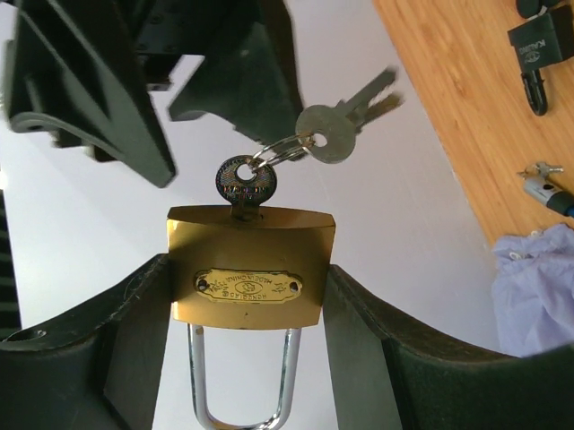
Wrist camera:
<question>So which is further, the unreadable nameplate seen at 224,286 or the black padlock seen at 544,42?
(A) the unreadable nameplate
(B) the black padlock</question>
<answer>(B)</answer>
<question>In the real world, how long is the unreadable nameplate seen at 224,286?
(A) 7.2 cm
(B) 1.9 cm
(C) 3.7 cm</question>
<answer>(C)</answer>
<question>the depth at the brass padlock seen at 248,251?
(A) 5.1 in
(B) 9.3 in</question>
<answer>(A)</answer>
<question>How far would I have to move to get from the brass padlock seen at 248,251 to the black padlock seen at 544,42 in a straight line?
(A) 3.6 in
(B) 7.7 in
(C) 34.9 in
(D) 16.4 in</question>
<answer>(D)</answer>
